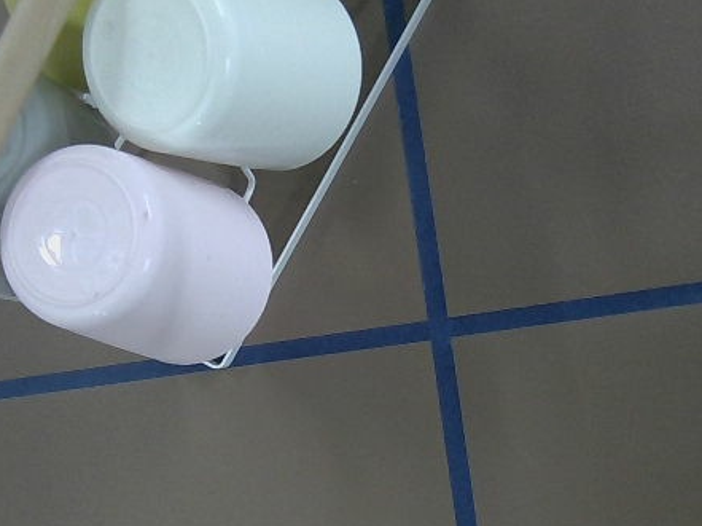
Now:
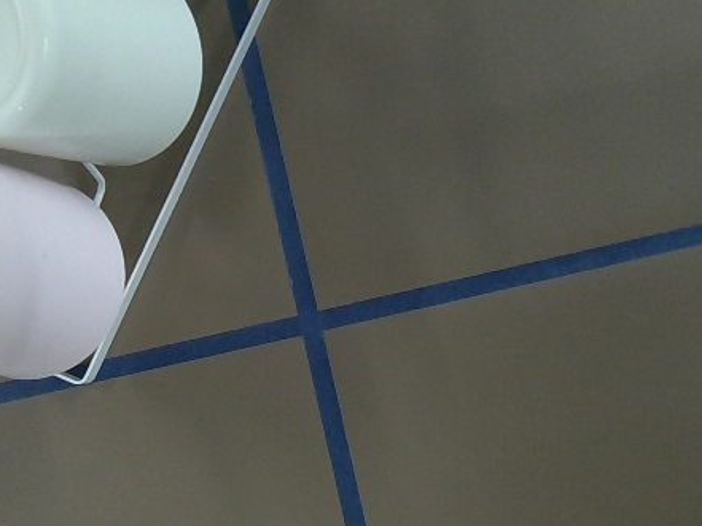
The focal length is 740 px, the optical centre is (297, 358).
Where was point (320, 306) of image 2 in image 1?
[450, 313]
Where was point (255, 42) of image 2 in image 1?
[408, 50]
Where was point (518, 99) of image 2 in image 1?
[674, 117]
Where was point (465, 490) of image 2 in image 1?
[581, 507]
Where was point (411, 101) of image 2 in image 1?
[561, 114]
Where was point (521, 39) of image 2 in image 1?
[683, 55]
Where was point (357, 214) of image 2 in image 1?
[495, 225]
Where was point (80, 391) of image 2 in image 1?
[215, 375]
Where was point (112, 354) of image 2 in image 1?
[247, 343]
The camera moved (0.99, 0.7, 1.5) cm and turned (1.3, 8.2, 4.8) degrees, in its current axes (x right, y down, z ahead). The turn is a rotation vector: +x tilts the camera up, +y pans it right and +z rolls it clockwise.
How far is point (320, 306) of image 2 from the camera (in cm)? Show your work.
Same point in image 1: (450, 313)
Lens distortion: small
With the camera's turn undone = (450, 313) rotated by (-1.3, -8.2, -4.8) degrees = (339, 323)
Shift in x = 339 - 320 = 19 px
Pixels from centre = 339 - 297 = 42 px
Depth = (focal length × move right - pixels from centre × move ahead) / shift = (740 × 0.99 - 42 × 1.5) / 19 = (732.6 - 63) / 19 = 669.6 / 19 = 35.2 cm
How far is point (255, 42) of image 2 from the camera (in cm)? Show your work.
Same point in image 1: (408, 50)
Lens distortion: small
With the camera's turn undone = (408, 50) rotated by (-1.3, -8.2, -4.8) degrees = (276, 68)
Shift in y = 68 - 42 = 26 px
Pixels from centre = 68 - 358 = -290 px
Depth = (focal length × move down - pixels from centre × move ahead) / shift = (740 × 0.7 - (-290) × 1.5) / 26 = (518 - (-435)) / 26 = 953 / 26 = 36.7 cm
